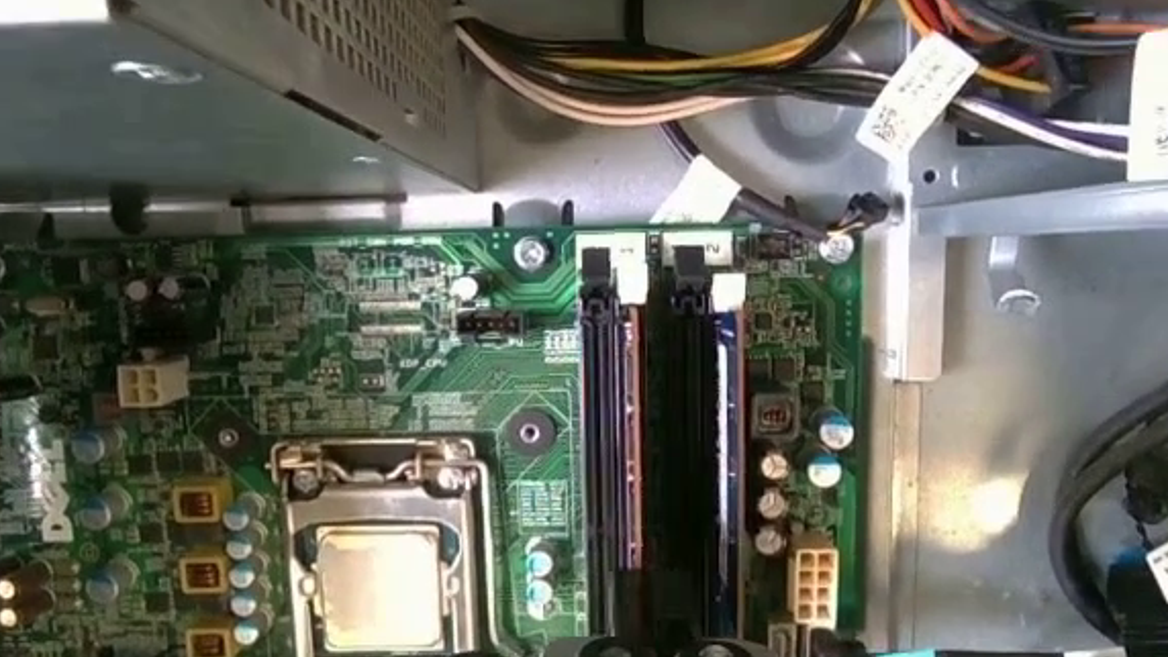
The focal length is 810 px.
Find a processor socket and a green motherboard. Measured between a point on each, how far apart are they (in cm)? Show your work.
Processor socket: at (388, 568), depth ≈ 19.8 cm
Green motherboard: at (158, 409), depth ≈ 19.8 cm
Offset across the image ≈ 6.9 cm
Depth offset = 19.8 - 19.8 = 0.0 cm
Distance = sqrt(offset across the image^2 + depth offset^2) = sqrt(6.9^2 + 0.0^2) = 6.9 cm
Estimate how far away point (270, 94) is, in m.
0.075
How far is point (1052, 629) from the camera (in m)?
0.219
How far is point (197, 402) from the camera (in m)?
0.198
